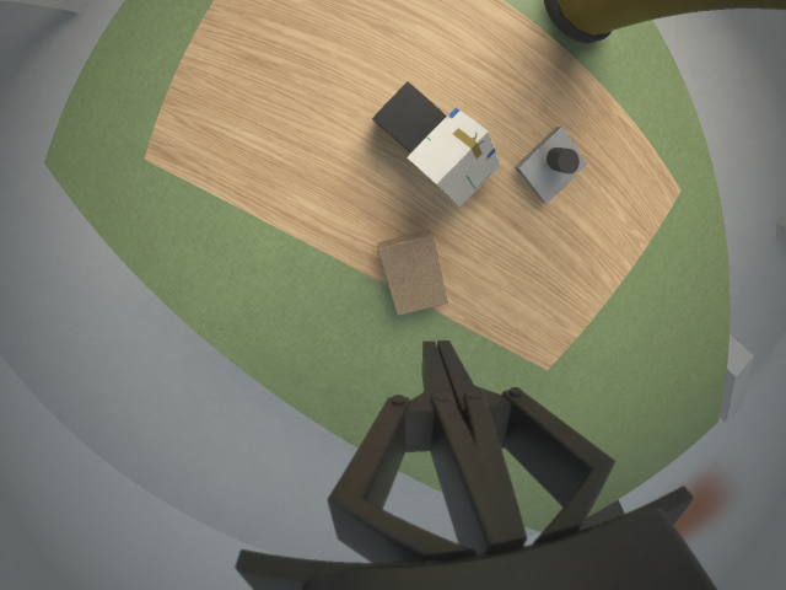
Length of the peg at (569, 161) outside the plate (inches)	1.0
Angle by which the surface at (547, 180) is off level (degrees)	0
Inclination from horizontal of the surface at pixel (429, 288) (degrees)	0
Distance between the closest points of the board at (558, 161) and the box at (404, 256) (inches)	4.7
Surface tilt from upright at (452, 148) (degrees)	53
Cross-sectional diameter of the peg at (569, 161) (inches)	1.1
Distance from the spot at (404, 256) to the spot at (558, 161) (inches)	7.6
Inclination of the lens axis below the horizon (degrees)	63
